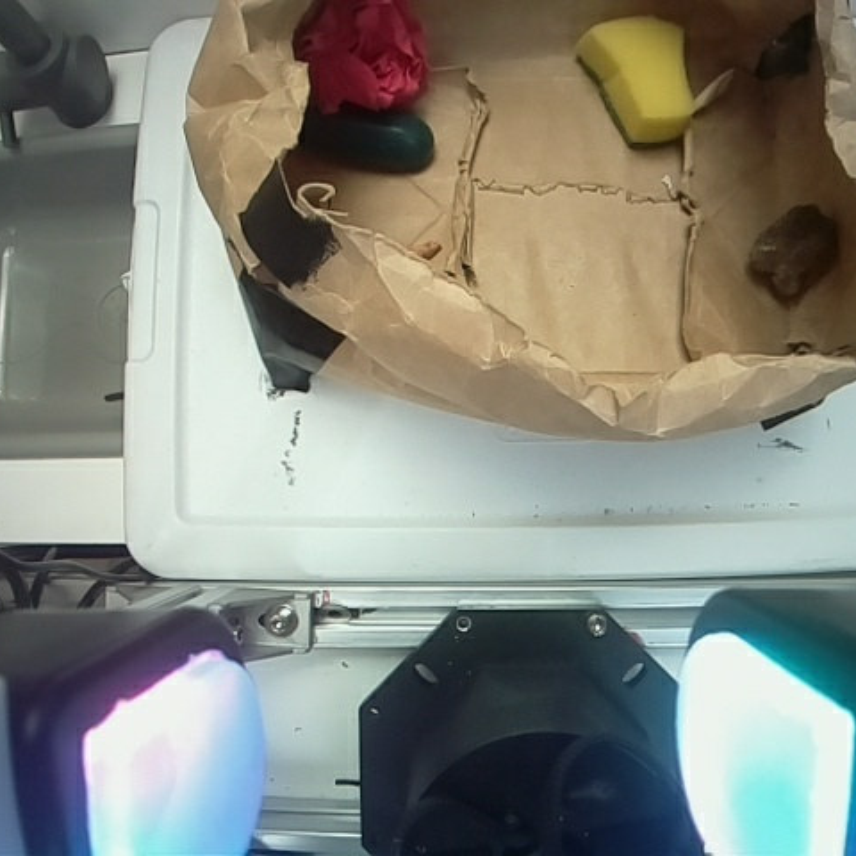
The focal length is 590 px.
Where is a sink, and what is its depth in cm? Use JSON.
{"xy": [15, 305], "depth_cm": 38.2}
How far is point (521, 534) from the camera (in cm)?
27.2
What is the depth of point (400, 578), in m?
0.273
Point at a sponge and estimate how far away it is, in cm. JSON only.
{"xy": [637, 75], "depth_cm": 25.8}
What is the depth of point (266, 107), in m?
0.186
